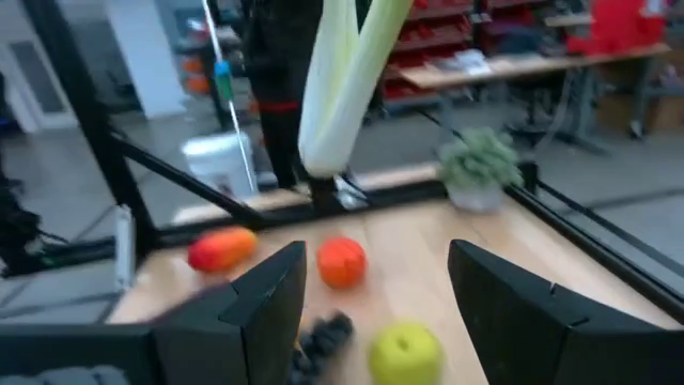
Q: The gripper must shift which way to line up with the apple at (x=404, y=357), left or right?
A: Right.
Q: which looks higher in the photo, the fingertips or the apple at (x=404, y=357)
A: The fingertips.
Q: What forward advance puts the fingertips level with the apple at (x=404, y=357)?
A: Roughly 15.2 cm.
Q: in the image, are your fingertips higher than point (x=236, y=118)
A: No.
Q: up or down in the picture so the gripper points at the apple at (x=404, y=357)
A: Down.
